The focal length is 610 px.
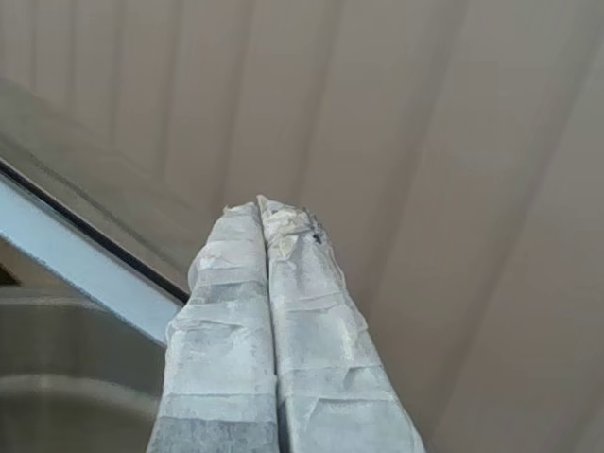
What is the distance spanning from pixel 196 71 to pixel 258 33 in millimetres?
69

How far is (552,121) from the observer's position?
31.4 centimetres

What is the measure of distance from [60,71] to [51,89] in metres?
0.026

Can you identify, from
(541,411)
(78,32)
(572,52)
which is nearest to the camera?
(572,52)

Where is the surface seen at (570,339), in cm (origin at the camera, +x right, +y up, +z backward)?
(13.8, -6.0, -33.5)

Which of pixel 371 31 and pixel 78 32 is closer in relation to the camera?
pixel 371 31

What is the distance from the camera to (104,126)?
552mm

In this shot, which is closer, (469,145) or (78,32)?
(469,145)

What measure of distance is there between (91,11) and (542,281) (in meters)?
0.420

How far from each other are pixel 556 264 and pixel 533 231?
0.020 metres

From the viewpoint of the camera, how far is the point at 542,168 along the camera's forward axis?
0.322 meters

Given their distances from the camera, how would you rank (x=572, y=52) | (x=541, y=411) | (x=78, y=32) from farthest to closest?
(x=78, y=32)
(x=541, y=411)
(x=572, y=52)

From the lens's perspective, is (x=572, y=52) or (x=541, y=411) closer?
(x=572, y=52)

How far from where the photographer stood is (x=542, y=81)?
1.023 ft

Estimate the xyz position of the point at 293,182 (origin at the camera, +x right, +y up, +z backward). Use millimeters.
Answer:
(-8, 30, -428)

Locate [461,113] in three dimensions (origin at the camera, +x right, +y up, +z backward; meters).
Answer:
(0.083, 0.060, -0.340)

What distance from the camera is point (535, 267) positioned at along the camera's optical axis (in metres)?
0.337

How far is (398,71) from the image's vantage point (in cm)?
35.5

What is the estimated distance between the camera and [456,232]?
36.1 centimetres

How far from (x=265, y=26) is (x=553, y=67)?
0.182 metres

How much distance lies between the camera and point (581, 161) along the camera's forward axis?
311 millimetres

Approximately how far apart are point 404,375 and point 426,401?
0.070 feet

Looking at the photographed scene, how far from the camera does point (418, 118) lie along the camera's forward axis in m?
0.356
